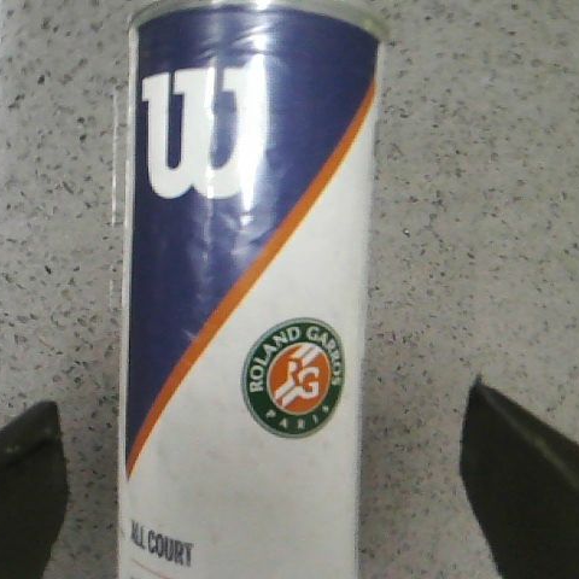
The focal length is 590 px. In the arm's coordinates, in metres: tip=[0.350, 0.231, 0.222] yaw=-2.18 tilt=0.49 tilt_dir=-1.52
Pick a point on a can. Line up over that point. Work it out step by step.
Can: pixel (252, 99)
Going straight down, the gripper lands at: (224, 404)
Error right in the image ≈ 0.007 m
Error up in the image ≈ 0.071 m
Image right, in the arm's axes = (cos(yaw), sin(yaw)) = (cos(-2.18), sin(-2.18)) = (-0.572, -0.820)
Image up, in the arm's axes = (-sin(yaw), cos(yaw)) = (0.820, -0.572)
Move = error right * image right + error up * image up = 0.007 * (-0.572, -0.820) + 0.071 * (0.820, -0.572) = (0.054, -0.046) m
Goal = tip + move = (0.350, 0.231) + (0.054, -0.046) = (0.404, 0.185) m
Distance to move = sqrt(0.054^2 + (-0.046)^2) = 0.071 m
Lined up already (within 0.02 m)? 0.071 >= 0.02, so no
